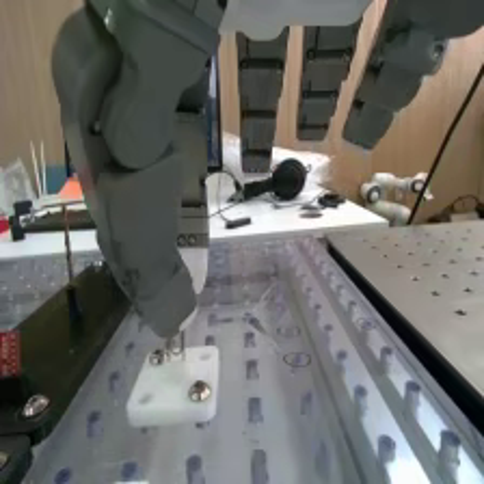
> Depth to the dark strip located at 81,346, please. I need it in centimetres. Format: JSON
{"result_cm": 17.2}
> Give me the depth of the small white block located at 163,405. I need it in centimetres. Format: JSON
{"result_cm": 13.1}
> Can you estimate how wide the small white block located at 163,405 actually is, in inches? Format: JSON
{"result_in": 1.6}
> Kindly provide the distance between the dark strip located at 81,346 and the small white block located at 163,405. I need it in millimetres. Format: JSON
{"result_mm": 73}
